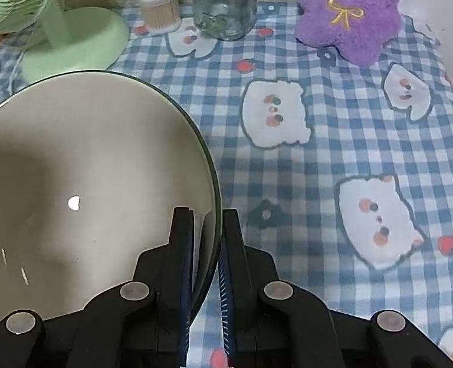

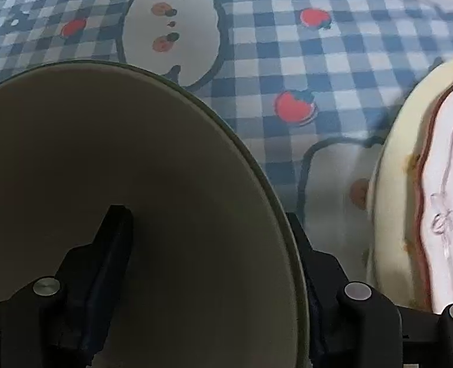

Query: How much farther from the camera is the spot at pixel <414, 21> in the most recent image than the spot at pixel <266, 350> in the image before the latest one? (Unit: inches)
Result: 6.0
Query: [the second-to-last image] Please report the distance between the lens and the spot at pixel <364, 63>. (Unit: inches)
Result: 17.0
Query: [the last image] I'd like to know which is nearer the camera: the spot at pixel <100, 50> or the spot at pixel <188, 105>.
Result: spot at pixel <188, 105>
